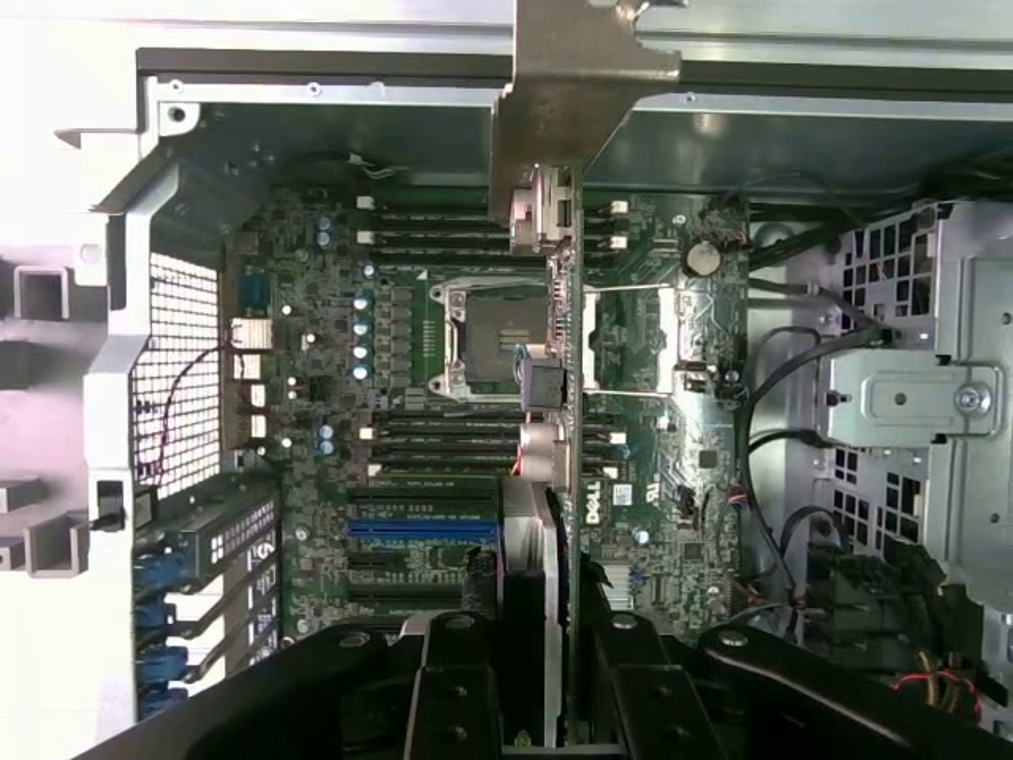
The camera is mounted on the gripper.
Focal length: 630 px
Tip to tip, the silver bracket at (898, 399) measures about 8.7cm.
The estimated distance from the motherboard at (388, 307) to the silver bracket at (898, 399) is 27.7cm.
The width of the silver bracket at (898, 399) is 4.7cm.
For the motherboard at (388, 307) versus the silver bracket at (898, 399), closer to the camera is the silver bracket.
